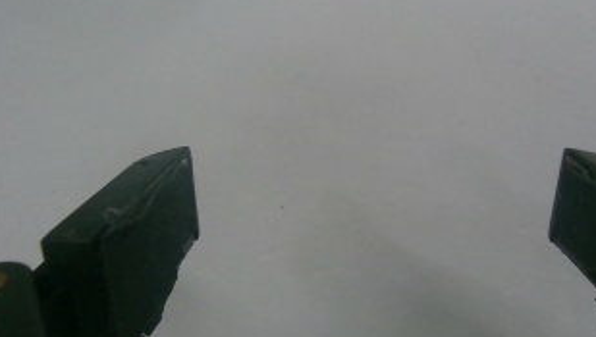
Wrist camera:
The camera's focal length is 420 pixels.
- direct distance pixel <338, 245>–pixel <446, 172> (inches): 1.9
- distance from pixel <242, 316> to pixel <380, 328> (inches): 1.7
- pixel <242, 316> vs pixel <446, 172> closest: pixel <242, 316>
- pixel <93, 316>-to-pixel <380, 168> depth gap (inches): 3.4
- direct distance pixel <380, 168>–pixel <242, 309> (inches): 2.7
